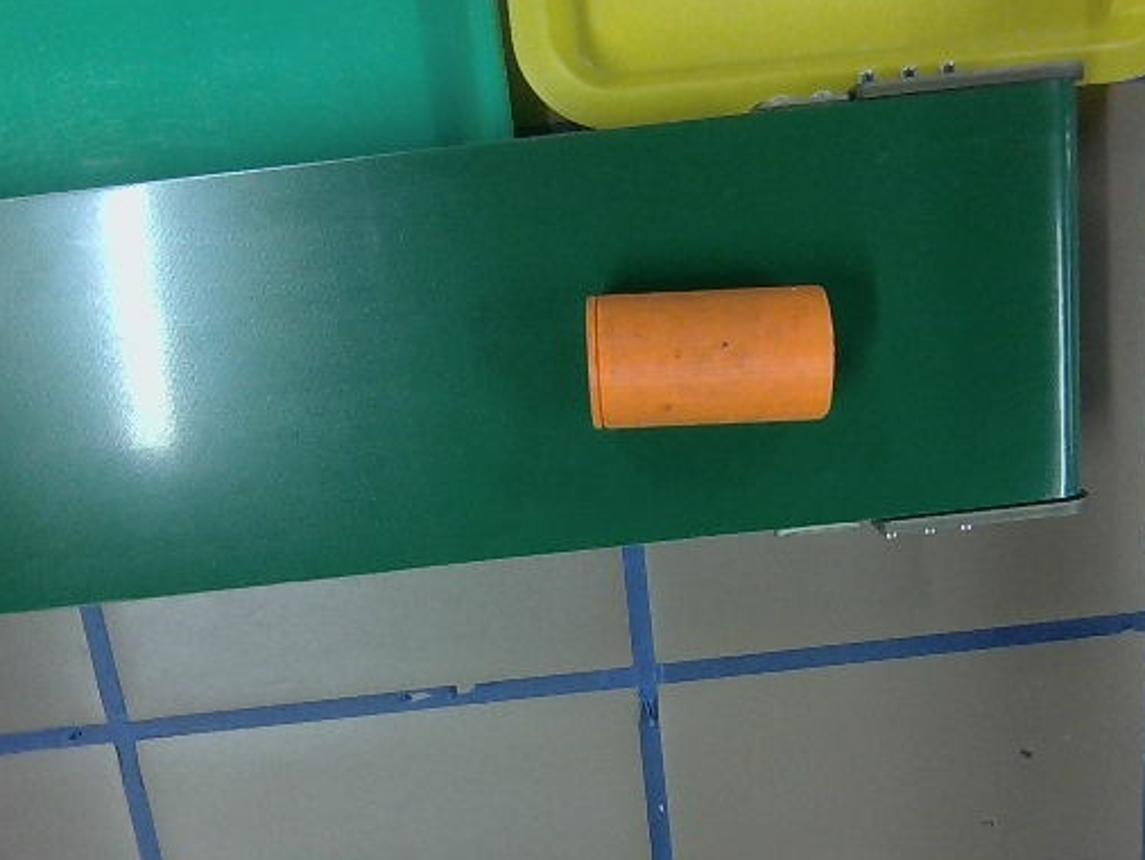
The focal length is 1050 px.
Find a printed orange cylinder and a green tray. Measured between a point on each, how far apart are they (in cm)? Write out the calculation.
Printed orange cylinder: pixel (736, 354), depth ≈ 34.6 cm
Green tray: pixel (295, 372), depth ≈ 38.1 cm
Offset across the image ≈ 15.6 cm
Depth offset = 38.1 - 34.6 = 3.5 cm
Distance = √(offset across the image² + depth offset²) = √(15.6² + 3.5²) = 16.0 cm
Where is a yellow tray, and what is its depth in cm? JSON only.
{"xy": [616, 48], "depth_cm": 42.1}
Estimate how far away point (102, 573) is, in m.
0.395
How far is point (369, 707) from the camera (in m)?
0.489
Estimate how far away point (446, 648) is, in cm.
48.3
